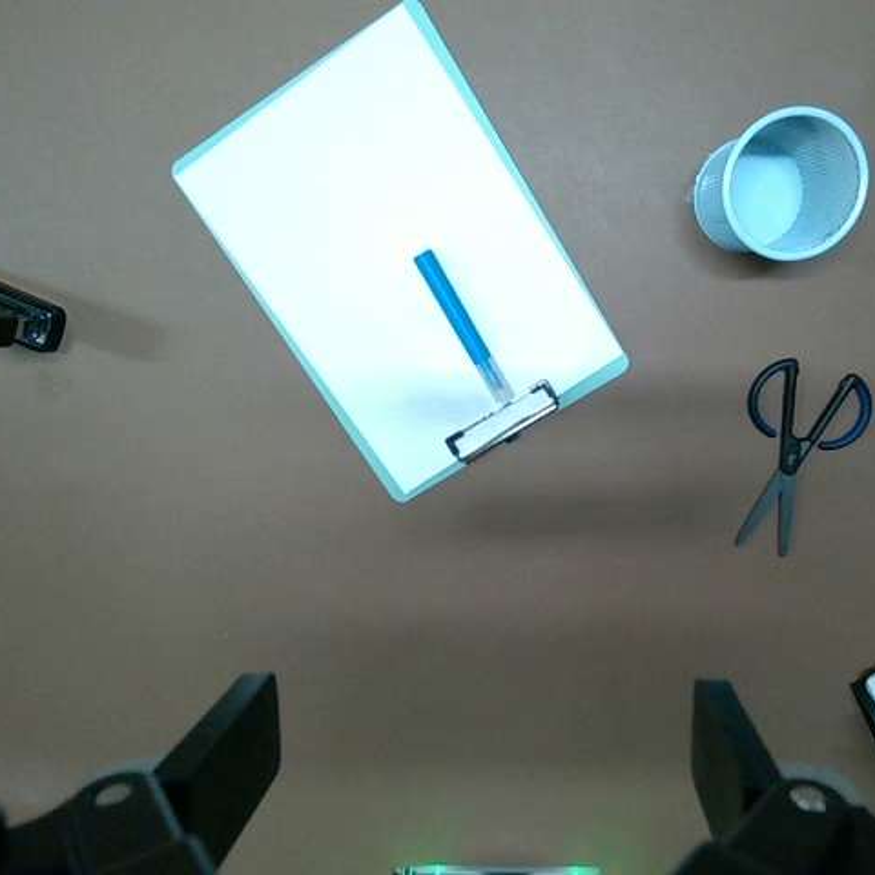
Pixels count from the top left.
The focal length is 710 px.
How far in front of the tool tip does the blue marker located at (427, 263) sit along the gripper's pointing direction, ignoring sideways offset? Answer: 38.0 cm
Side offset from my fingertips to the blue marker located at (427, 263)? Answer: left 6.8 cm
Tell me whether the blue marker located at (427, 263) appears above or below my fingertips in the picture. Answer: above
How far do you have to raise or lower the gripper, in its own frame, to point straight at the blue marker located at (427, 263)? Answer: up 14.9 cm
